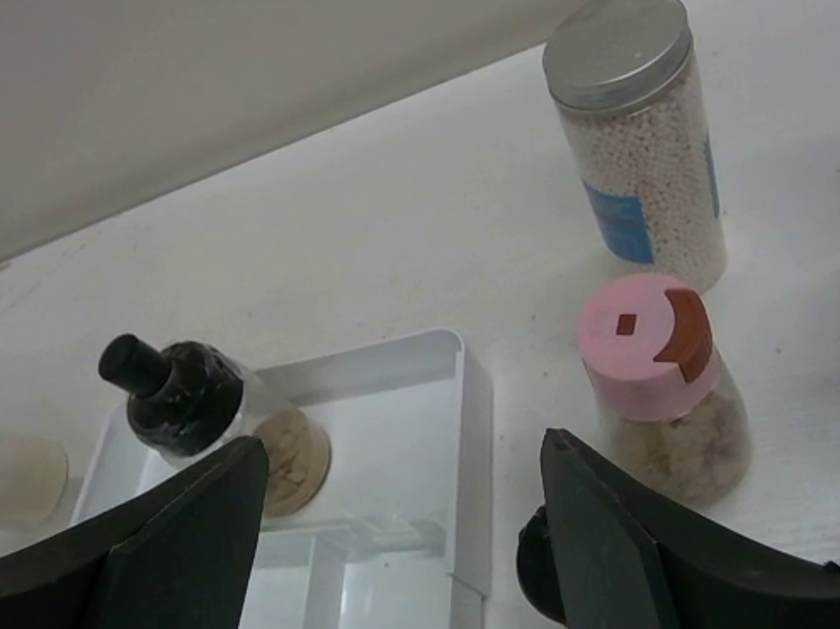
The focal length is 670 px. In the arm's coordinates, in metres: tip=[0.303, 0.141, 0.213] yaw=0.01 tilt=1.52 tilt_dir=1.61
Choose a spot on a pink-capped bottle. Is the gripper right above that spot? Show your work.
Pink-capped bottle: pixel (657, 356)
Where the gripper would land: (537, 572)
Offset right in the picture ≈ 0.053 m
Offset up in the picture ≈ 0.066 m
Picture right, in the arm's axes = (cos(yaw), sin(yaw)) = (cos(0.01), sin(0.01)) = (1.000, 0.010)
Picture up, in the arm's axes = (-sin(yaw), cos(yaw)) = (-0.010, 1.000)
Move = offset right × picture right + offset up × picture up = 0.053 × (1.000, 0.010) + 0.066 × (-0.010, 1.000) = (0.052, 0.067) m
New position = tip + move = (0.303, 0.141) + (0.052, 0.067) = (0.355, 0.208) m
Length of the move = √(0.052² + 0.067²) = 0.085 m
Lined up (within 0.02 m)? 0.085 ≥ 0.02, so no
